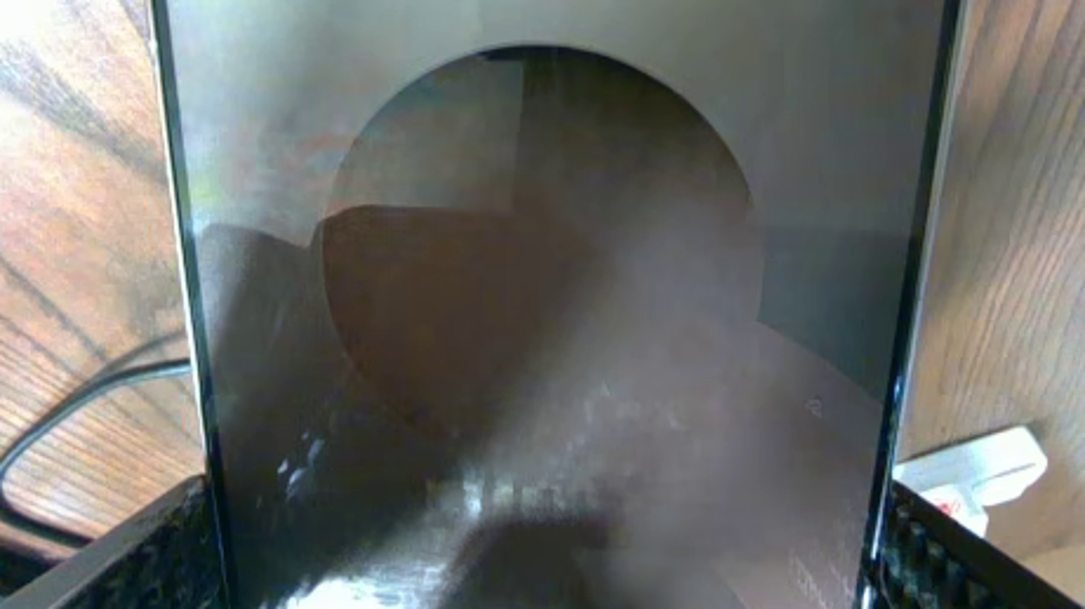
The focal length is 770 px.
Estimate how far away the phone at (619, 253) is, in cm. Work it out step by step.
True span ≈ 7.6 cm
Opposite edges: (182, 253), (921, 253)
Span in pixels = 921 - 182 = 739 px
Distance from the camera = focal length * true span / span in pixels = 770 * 7.6 / 739 = 7.9 cm
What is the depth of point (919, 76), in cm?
7.3
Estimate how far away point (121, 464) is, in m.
0.321
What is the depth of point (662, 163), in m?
0.076
